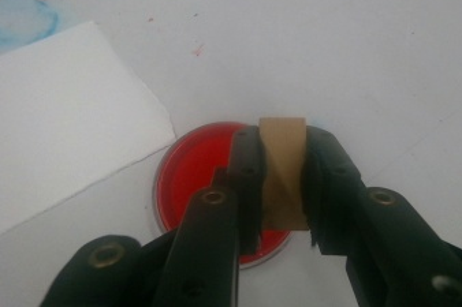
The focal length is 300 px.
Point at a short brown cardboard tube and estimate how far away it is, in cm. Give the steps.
Pixel: (282, 169)
Edges: (282, 117), (284, 229)
Apparent size = sqrt((284 - 282)^2 + (229 - 117)^2) = 112 px
True size ≈ 3.6 cm
Depth = focal length * true size / apparent size = 300 * 3.6 / 112 = 9.6 cm
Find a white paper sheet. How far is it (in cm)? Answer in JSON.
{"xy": [41, 116], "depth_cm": 17.4}
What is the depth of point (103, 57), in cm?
19.5
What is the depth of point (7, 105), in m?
0.174
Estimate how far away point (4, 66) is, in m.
0.184
